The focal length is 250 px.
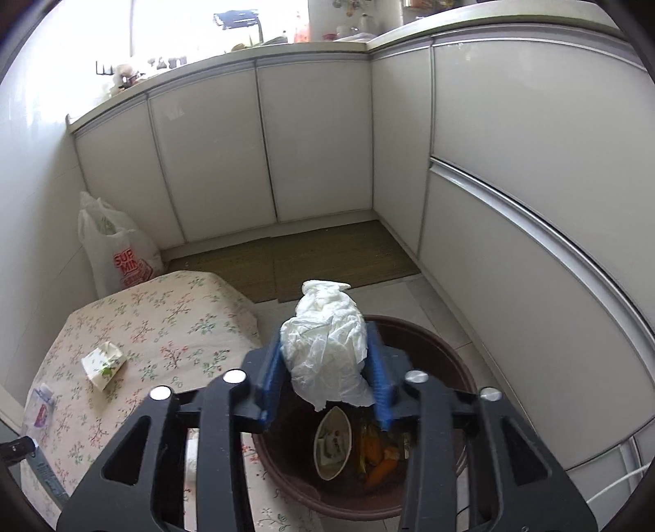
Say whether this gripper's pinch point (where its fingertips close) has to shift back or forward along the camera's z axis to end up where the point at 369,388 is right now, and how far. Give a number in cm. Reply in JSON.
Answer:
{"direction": "back", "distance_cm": 3.4}

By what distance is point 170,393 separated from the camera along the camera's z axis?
6.0 centimetres

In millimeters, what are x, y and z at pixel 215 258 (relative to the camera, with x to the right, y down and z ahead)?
(-471, -35, 985)

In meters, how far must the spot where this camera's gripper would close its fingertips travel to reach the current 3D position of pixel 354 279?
0.71

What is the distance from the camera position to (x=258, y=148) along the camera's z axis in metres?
0.80

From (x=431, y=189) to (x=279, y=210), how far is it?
59.5 centimetres

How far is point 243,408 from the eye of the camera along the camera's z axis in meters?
0.07

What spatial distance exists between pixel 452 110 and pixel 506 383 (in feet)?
1.98

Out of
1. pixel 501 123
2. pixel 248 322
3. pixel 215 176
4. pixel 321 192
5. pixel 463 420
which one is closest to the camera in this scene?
pixel 463 420

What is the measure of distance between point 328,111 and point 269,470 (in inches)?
37.77

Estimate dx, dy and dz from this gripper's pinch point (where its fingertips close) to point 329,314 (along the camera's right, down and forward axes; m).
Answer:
(-0.001, -0.016, -0.023)

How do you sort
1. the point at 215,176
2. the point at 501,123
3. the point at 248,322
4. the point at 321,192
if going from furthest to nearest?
1. the point at 321,192
2. the point at 215,176
3. the point at 248,322
4. the point at 501,123

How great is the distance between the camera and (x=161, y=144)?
0.68 meters

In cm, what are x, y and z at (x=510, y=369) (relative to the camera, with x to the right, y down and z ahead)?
(37.9, 21.3, 39.3)

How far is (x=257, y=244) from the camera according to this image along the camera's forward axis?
3.410 feet

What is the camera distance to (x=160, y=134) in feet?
2.16

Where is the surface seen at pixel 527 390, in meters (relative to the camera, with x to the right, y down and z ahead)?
(0.393, 0.242, 0.335)

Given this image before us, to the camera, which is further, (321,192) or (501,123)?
(321,192)

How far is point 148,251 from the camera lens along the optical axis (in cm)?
81.5

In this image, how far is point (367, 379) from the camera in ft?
0.31

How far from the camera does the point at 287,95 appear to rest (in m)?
0.71

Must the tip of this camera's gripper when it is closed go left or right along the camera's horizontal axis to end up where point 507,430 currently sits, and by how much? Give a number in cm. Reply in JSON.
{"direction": "right", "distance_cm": 5.1}

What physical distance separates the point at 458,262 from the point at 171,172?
975 mm

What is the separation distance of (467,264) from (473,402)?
530 mm

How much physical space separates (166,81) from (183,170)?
356 millimetres

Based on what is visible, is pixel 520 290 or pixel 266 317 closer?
pixel 520 290

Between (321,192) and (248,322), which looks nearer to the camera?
(248,322)
